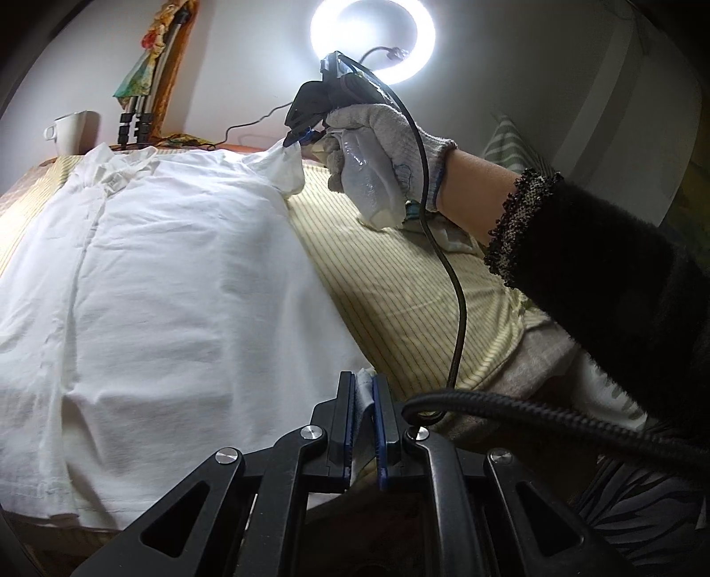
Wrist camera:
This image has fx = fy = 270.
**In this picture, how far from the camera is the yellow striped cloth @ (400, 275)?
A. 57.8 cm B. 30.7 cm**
B.

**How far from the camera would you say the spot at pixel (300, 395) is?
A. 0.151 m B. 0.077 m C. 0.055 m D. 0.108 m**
A.

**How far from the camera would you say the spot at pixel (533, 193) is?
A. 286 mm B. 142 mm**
B.

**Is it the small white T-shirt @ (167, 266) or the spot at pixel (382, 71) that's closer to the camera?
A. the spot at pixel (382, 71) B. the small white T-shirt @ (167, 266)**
B.

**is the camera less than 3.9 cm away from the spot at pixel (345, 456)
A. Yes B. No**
B.

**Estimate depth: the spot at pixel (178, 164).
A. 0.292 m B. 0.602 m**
A.

